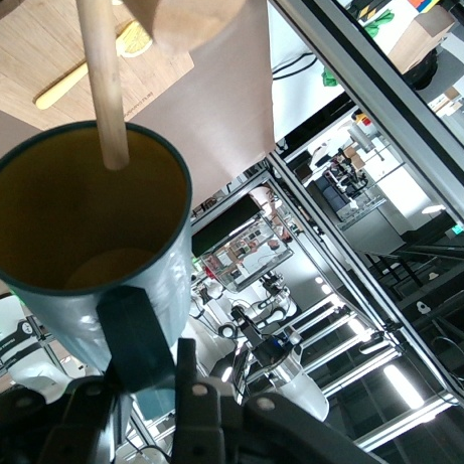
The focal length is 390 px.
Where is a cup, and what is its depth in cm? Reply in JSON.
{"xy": [72, 232], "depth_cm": 20.7}
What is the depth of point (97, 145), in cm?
17.7
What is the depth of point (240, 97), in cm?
94.7
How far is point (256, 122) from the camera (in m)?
1.189
